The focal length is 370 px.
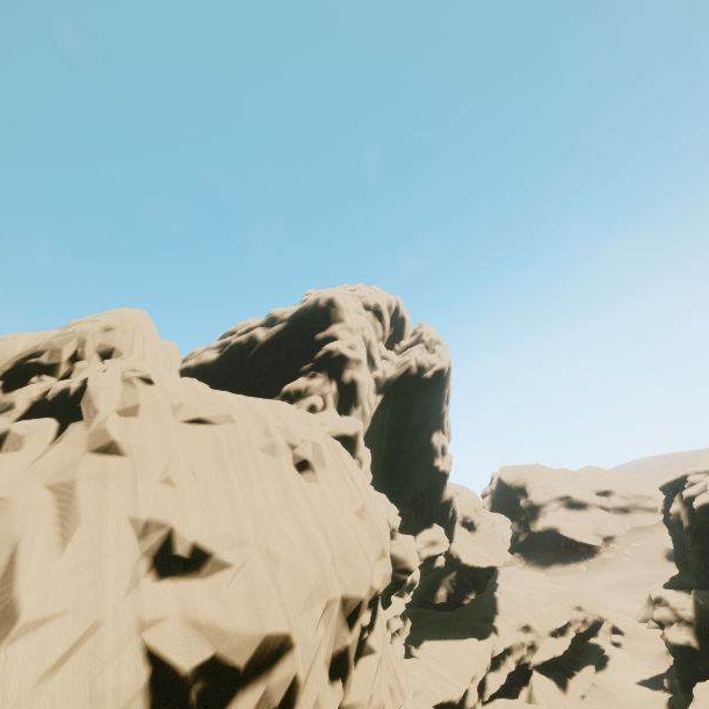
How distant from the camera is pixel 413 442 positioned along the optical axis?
135 ft

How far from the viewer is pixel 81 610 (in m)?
7.33

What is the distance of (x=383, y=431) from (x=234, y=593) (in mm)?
29191

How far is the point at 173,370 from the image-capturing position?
30.0 m

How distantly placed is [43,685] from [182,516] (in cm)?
375

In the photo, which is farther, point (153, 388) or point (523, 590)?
point (523, 590)

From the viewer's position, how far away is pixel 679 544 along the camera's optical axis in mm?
43966

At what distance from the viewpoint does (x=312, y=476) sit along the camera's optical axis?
14613mm

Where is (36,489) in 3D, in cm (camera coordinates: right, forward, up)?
(-777, 917, -330)

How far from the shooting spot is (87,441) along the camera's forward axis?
1090 centimetres

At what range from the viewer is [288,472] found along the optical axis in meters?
13.9

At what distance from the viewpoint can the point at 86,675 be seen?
714 centimetres

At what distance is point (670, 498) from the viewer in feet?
149

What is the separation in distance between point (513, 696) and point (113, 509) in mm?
53080

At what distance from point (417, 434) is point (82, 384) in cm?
3288

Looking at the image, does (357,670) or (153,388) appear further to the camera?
(153,388)

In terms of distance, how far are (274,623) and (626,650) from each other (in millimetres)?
59816

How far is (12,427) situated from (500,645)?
152 feet

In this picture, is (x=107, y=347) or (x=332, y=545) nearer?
(x=332, y=545)

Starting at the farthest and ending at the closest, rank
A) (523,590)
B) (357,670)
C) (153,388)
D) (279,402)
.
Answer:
(523,590)
(279,402)
(153,388)
(357,670)

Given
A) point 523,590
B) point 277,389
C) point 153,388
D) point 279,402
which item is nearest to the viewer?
point 153,388

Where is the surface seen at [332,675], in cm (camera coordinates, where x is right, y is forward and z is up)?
(-60, 1014, -869)

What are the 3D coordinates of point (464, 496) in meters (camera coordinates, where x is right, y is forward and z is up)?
(16.34, 55.24, -21.09)
